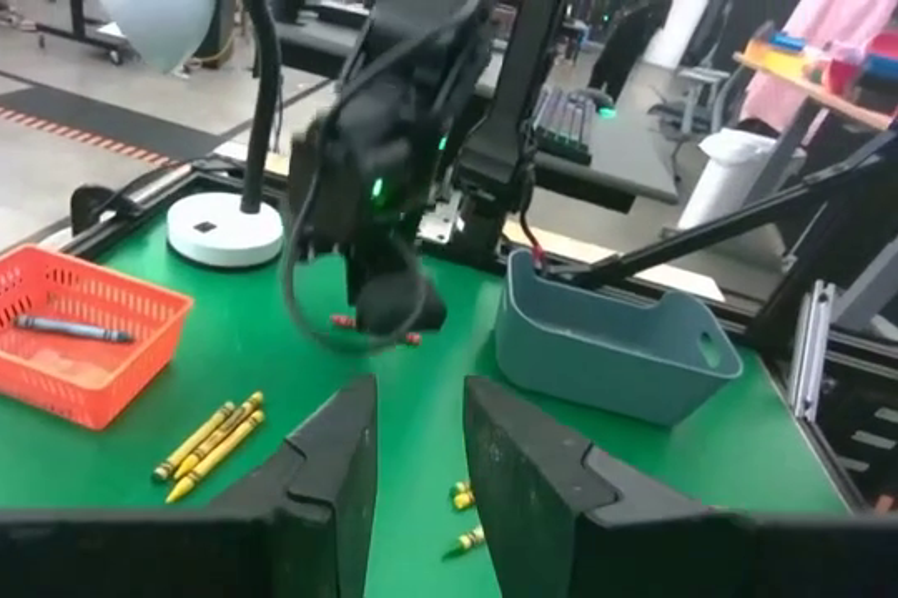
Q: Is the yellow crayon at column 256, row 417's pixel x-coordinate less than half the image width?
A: yes
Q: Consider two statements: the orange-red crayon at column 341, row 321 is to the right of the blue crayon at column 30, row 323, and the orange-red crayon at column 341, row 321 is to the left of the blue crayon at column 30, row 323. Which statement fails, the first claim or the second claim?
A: the second claim
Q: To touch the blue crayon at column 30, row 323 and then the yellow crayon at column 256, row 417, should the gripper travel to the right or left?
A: right
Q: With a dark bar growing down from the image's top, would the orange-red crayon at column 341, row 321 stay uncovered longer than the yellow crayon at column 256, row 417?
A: no
